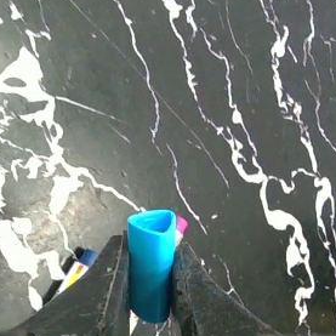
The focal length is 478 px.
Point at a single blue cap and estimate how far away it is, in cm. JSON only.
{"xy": [150, 264], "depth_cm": 12.2}
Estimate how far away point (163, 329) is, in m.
0.242
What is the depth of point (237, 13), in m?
0.266
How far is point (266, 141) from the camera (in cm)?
28.2
